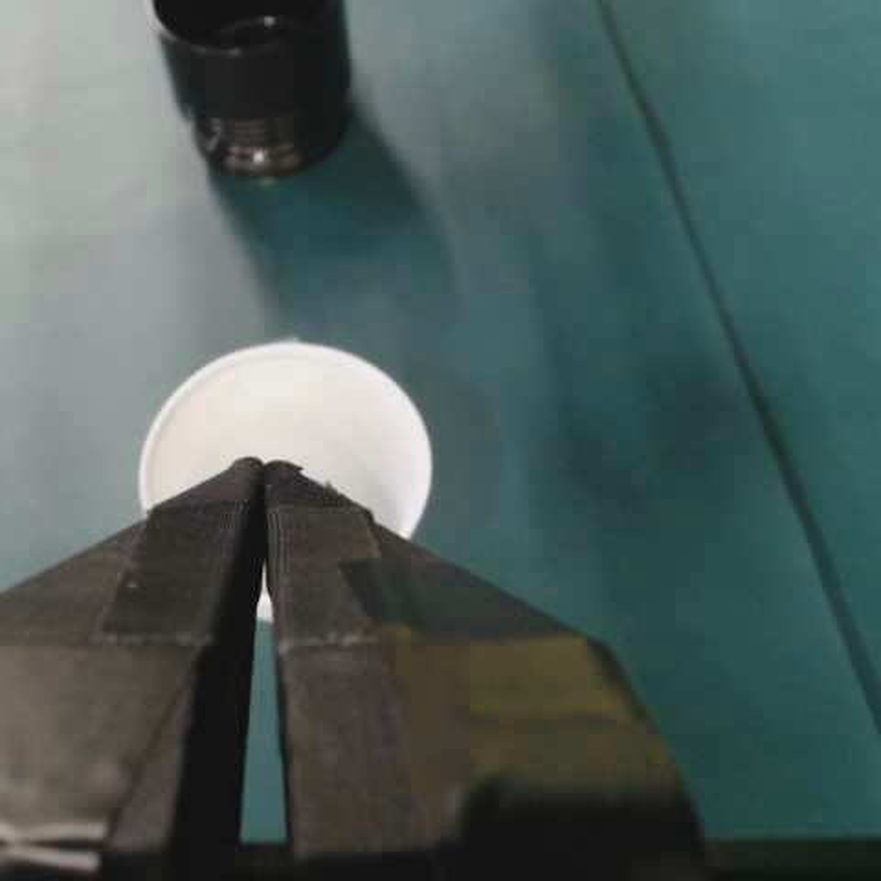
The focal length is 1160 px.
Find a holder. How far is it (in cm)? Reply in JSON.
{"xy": [254, 76], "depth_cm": 39.6}
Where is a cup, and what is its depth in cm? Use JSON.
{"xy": [294, 406], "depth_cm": 33.6}
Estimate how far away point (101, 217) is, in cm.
45.4
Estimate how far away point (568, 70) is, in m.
0.463
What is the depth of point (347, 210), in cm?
44.1
